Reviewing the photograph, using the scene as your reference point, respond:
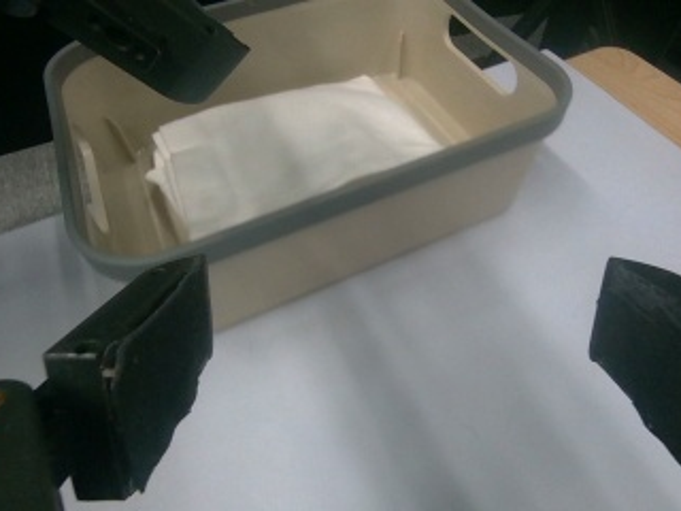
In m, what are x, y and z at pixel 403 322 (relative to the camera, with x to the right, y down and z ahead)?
(0.037, 0.039, 0.268)

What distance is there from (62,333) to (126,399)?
0.821ft

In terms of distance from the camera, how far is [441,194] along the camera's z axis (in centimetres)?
25.3

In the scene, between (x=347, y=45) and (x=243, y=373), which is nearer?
(x=243, y=373)

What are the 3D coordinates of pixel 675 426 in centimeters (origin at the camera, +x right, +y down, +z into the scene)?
(5.3, 2.7, 7.1)

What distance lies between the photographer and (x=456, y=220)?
0.942ft

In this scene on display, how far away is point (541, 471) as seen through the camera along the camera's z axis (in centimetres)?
21.8

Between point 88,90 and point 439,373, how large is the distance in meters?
0.280

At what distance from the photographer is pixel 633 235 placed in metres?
0.296

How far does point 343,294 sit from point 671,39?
133.6 centimetres

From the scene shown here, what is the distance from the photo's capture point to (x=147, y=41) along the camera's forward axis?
0.107m

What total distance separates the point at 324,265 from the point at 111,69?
0.644 ft

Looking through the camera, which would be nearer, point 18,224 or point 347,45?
point 347,45

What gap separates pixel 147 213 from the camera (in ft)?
1.044

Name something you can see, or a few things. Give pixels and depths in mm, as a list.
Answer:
- folded white cloth (288,150): 307 mm

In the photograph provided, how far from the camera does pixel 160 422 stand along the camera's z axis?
74mm

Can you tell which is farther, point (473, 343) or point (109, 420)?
point (473, 343)

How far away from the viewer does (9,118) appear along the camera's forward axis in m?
1.059
